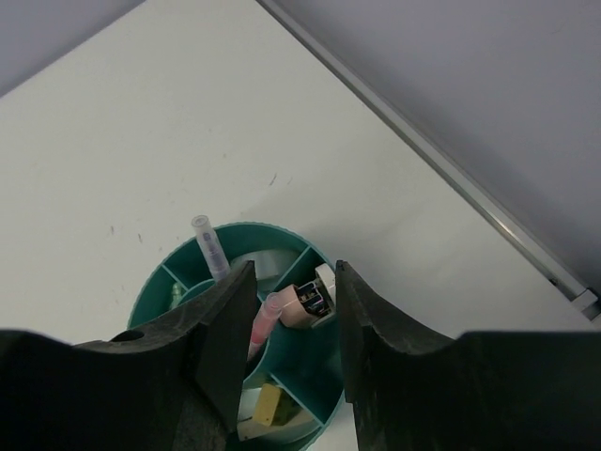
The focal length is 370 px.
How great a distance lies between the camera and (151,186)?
393 millimetres

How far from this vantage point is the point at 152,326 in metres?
0.082

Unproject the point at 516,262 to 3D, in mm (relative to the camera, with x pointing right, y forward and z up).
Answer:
(168, 296, -32)

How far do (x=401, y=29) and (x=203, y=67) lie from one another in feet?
0.790

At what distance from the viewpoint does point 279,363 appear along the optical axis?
0.219 m

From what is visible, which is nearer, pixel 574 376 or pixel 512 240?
pixel 574 376

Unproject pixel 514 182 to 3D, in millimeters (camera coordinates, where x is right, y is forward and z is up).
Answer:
(180, 321, 35)

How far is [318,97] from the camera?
39.2cm

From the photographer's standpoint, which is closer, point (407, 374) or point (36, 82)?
point (407, 374)

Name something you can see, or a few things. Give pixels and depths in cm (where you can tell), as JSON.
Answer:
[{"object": "grey pen", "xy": [208, 246]}, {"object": "pink-white mini stapler", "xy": [312, 301], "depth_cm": 21.5}, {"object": "pink-red pen", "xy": [265, 322], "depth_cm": 19.7}, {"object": "yellow-brown block", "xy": [269, 405], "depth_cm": 22.0}, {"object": "cup", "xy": [148, 294], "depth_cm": 24.5}]

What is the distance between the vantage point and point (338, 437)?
0.275 metres

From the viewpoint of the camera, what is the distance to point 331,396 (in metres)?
0.248

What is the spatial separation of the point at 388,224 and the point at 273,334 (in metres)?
0.165

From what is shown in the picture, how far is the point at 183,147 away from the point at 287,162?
0.402ft

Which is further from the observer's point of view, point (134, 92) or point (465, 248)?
point (134, 92)

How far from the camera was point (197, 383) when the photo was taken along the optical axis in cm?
7.2

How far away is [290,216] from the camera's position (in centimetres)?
34.9

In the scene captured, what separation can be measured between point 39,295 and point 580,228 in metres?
0.500
